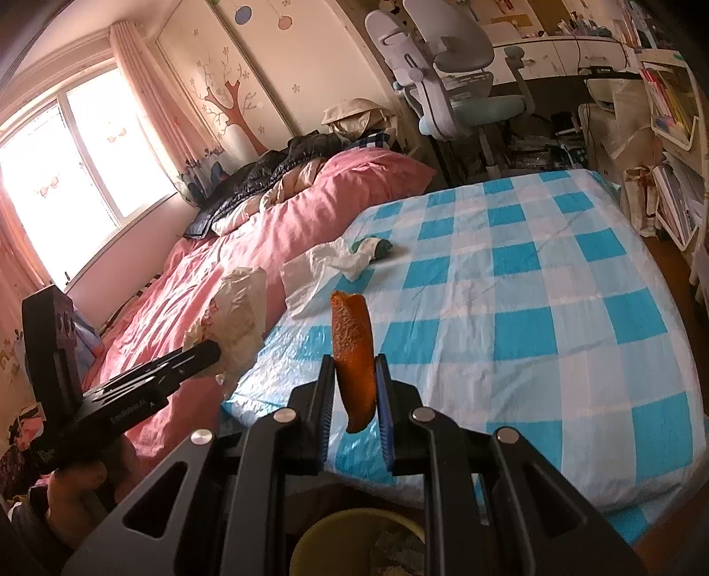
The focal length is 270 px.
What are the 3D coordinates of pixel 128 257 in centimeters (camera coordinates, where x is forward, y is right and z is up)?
(113.8, -127.4, 22.8)

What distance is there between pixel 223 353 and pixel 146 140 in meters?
1.810

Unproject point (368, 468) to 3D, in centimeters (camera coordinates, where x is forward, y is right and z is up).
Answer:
(17.6, 1.1, -12.8)

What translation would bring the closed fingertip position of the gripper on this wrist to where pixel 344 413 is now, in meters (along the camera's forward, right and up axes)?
(0.097, -0.009, -0.065)

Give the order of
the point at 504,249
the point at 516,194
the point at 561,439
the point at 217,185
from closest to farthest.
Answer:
the point at 561,439 → the point at 504,249 → the point at 516,194 → the point at 217,185

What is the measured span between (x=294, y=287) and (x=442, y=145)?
1361 millimetres

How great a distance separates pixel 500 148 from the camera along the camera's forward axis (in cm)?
124.8

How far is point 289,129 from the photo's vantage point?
1.340 m

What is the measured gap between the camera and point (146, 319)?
34.35 inches

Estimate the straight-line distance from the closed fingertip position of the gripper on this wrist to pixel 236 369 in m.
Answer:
0.110

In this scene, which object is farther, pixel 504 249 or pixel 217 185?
pixel 217 185

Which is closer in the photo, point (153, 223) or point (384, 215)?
point (384, 215)

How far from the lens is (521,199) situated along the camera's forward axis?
350mm

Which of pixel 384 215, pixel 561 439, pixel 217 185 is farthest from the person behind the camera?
pixel 217 185

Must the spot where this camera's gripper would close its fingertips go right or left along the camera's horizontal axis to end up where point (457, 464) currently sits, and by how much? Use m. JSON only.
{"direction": "right", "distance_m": 0.024}

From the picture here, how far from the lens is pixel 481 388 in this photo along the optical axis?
185mm

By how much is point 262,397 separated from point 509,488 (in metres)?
0.290

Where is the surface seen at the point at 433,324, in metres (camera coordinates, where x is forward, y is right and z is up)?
(0.263, 0.079, -0.026)

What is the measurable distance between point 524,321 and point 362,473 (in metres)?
0.186

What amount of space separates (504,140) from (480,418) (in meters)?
1.678

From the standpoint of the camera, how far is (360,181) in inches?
27.16

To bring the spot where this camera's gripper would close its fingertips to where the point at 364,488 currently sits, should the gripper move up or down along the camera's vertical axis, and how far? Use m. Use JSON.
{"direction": "down", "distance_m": 0.115}

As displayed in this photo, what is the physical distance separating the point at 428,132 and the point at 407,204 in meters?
0.450

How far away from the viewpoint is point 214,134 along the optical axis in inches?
58.73

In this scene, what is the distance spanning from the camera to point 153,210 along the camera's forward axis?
1.244m

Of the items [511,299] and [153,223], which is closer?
[511,299]

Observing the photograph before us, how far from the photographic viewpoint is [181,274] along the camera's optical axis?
104.6cm
